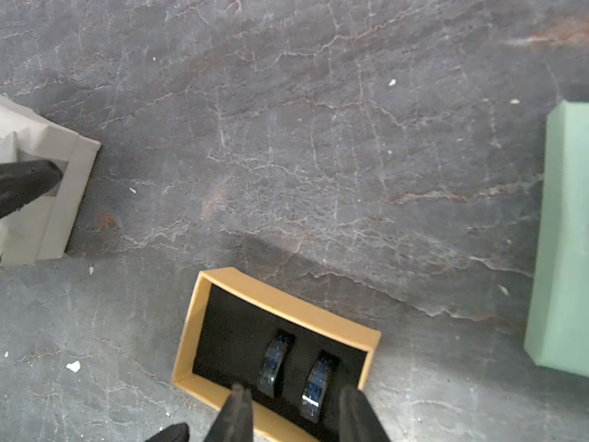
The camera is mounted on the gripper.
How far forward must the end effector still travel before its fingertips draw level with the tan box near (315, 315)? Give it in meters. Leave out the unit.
0.050
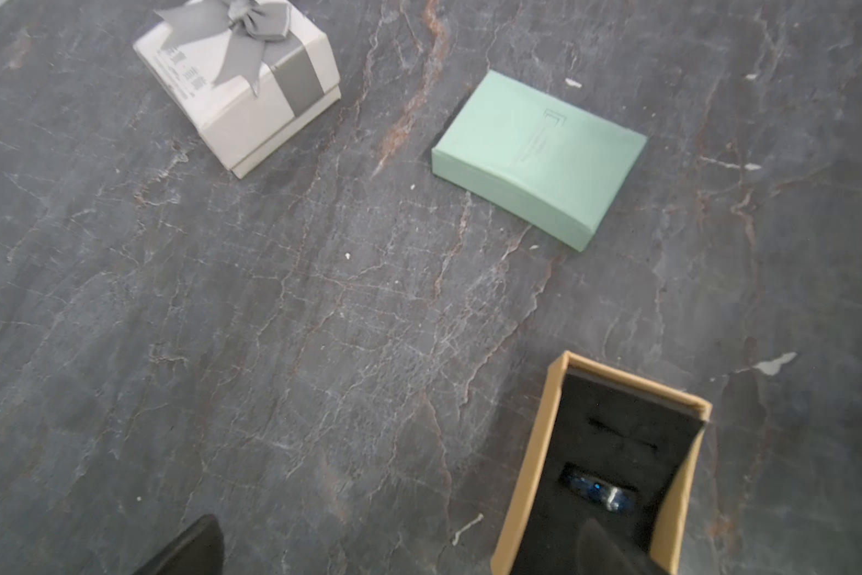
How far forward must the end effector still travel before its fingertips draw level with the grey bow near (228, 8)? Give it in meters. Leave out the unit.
0.171
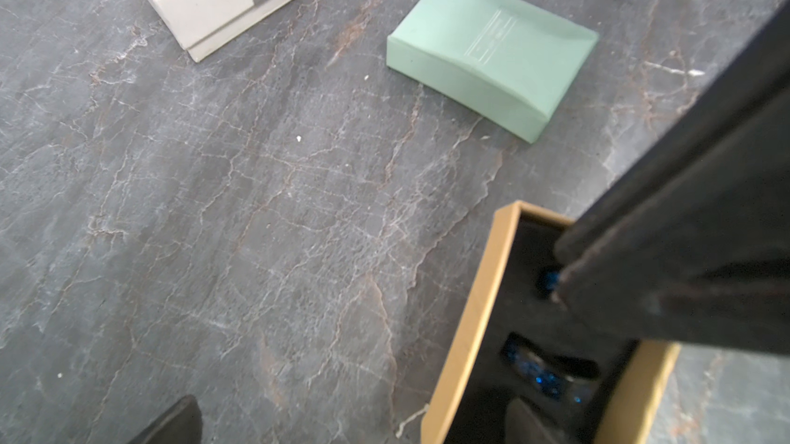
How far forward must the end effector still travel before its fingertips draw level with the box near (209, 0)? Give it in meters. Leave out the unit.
0.126
